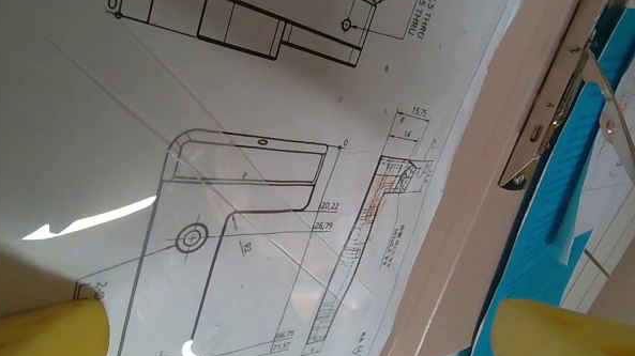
gripper move to the white file at [271, 120] (L/R, U/D, F/B) - left 0.6 centimetres, up 3.8 centimetres, forward 2.5 centimetres
fingertips → the teal file at [549, 259] - 28.3 centimetres
